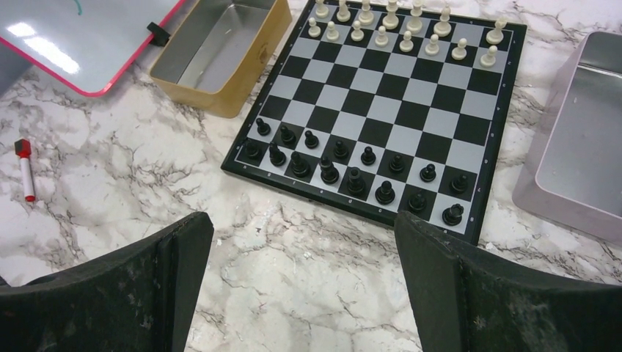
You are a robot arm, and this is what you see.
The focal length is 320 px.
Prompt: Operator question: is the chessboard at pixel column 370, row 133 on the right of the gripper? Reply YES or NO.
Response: YES

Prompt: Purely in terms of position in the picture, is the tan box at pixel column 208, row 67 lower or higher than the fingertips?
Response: higher

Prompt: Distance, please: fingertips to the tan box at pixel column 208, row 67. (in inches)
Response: around 15.0 in

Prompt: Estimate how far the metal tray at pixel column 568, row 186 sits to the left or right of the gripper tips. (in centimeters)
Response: 25.9 cm right

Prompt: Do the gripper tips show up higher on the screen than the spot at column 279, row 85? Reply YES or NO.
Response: NO

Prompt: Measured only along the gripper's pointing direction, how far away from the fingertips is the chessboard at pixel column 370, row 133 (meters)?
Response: around 0.183 m

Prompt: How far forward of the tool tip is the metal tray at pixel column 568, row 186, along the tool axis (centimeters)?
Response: around 11.1 cm

